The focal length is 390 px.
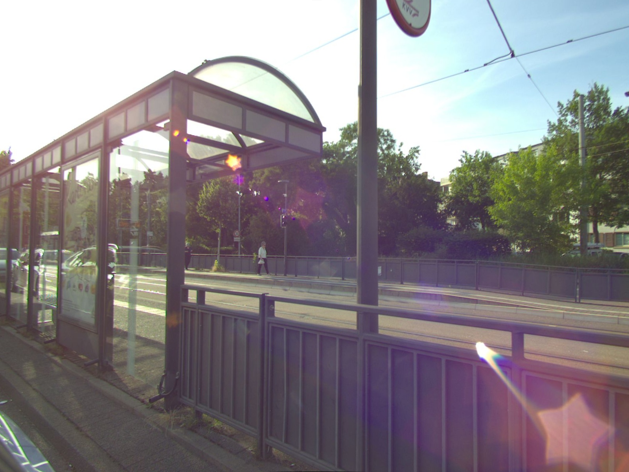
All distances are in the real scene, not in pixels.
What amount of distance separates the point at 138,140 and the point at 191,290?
1281cm

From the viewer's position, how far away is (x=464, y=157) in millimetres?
33296

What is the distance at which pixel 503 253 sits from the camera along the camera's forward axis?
23645mm

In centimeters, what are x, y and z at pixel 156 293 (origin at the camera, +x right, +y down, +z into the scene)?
(-566, 200, 1412)

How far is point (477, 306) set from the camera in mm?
10199

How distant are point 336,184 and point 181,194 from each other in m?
27.5

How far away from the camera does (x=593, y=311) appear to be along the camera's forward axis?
29.0ft

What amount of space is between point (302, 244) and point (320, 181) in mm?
5449

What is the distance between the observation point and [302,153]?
4.62 m

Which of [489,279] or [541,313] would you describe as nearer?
[541,313]

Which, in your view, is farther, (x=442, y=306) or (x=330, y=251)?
(x=330, y=251)

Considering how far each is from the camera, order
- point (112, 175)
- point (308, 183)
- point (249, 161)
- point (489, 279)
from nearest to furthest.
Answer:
point (112, 175), point (249, 161), point (489, 279), point (308, 183)

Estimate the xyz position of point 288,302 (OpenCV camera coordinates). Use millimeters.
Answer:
(-778, 1960, 11905)

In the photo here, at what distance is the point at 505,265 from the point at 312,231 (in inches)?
692

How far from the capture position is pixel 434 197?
35298 mm

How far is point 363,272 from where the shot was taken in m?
16.1

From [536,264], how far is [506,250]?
12919 mm

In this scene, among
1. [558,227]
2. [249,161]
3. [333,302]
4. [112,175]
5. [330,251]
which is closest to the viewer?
[112,175]

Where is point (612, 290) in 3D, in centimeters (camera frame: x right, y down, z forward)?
(814, 146, 1062)

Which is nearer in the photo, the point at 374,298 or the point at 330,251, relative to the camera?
the point at 374,298

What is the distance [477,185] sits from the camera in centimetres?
3065

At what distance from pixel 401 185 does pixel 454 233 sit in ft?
21.4

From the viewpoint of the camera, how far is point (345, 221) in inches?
1340
